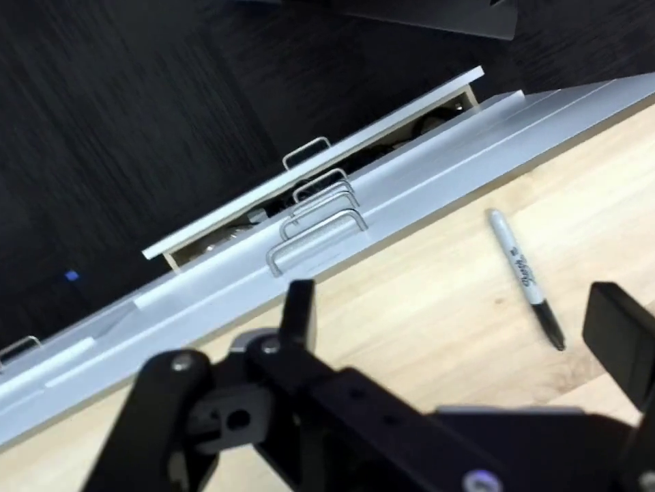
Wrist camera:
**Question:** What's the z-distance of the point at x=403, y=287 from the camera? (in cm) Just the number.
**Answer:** 40.5

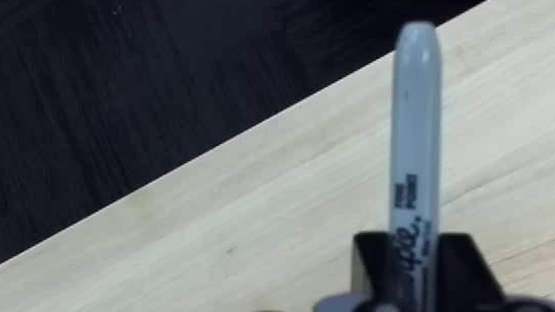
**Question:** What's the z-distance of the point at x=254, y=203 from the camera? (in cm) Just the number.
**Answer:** 31.3

